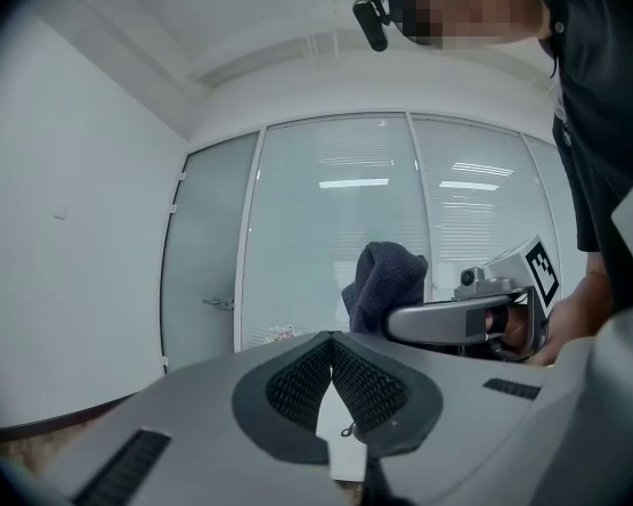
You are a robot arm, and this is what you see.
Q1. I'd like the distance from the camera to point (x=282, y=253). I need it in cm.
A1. around 99.8 cm

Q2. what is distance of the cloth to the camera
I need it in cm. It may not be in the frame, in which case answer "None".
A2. around 10.8 cm

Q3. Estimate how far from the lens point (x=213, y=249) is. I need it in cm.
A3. around 114.3 cm

